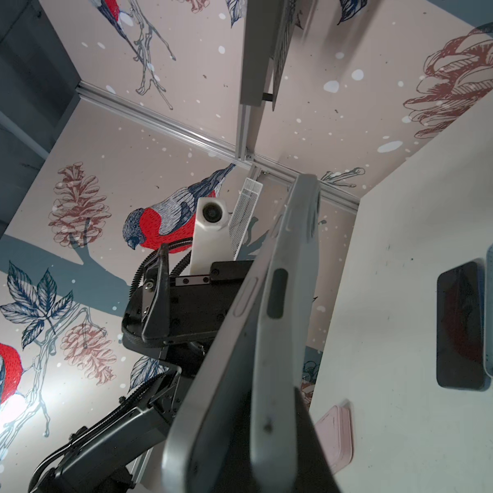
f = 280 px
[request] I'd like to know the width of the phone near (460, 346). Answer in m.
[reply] 0.059 metres
